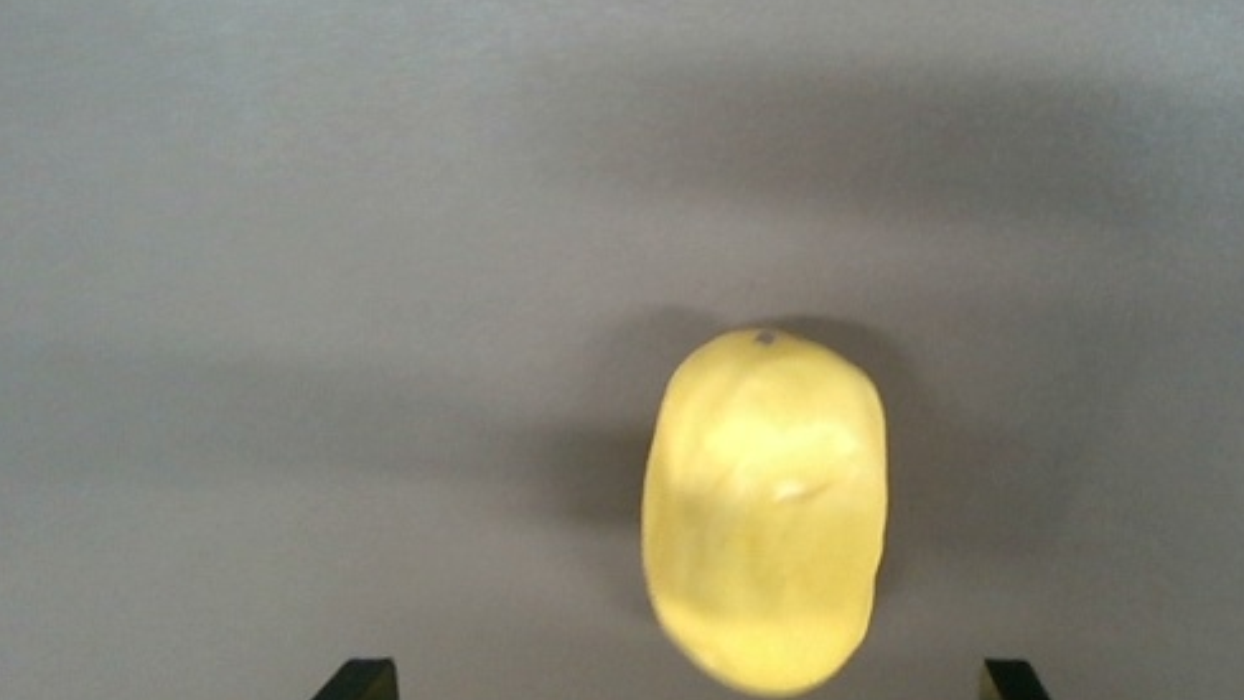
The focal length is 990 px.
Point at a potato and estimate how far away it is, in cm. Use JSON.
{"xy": [764, 507], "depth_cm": 20.8}
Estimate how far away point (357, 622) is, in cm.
27.2
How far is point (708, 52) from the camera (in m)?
0.232
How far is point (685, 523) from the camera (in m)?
0.215
